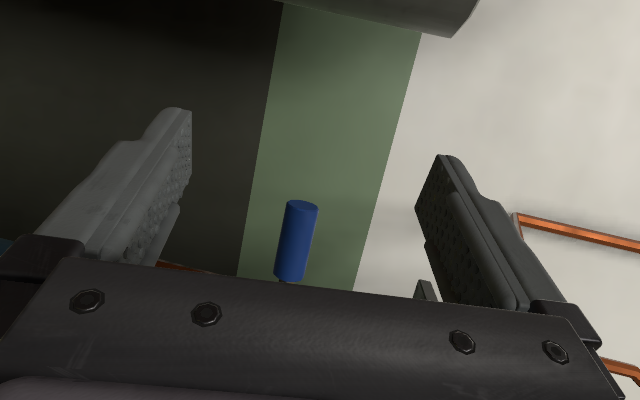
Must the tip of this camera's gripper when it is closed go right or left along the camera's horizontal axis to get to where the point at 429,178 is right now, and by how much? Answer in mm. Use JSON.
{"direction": "right", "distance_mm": 47}

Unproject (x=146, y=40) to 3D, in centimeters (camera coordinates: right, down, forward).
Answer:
(-37.9, -34.9, 82.6)

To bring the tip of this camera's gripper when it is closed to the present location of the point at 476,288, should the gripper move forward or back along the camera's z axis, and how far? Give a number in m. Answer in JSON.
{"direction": "back", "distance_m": 0.045}

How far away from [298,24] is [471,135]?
434mm

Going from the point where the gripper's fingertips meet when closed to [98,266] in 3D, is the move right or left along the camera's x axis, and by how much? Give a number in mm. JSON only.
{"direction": "left", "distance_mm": 34}

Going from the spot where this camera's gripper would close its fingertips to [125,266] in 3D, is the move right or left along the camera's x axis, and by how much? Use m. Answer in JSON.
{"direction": "left", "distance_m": 0.030}

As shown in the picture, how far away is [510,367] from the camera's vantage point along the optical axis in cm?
6.3

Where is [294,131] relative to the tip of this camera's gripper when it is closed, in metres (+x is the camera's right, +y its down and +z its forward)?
(-0.054, -0.138, 0.691)

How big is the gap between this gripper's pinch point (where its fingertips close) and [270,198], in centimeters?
74.6

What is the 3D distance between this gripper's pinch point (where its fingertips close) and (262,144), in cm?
72.6

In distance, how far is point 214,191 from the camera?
89.9cm

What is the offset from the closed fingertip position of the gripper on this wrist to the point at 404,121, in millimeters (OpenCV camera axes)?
(185, -154, 662)

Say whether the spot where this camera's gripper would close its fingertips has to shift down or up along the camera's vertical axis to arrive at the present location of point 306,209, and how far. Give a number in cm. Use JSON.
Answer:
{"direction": "down", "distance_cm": 2.0}

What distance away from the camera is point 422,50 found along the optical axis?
30.52 inches

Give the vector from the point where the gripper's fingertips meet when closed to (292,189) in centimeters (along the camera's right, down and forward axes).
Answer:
(-6.1, -1.0, 72.6)

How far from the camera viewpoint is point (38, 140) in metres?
0.911

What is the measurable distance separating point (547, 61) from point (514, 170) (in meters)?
0.225

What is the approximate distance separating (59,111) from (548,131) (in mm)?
1096

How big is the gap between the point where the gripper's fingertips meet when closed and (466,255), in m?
0.068

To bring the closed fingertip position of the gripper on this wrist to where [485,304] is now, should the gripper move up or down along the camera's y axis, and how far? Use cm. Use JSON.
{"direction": "down", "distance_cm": 4.3}
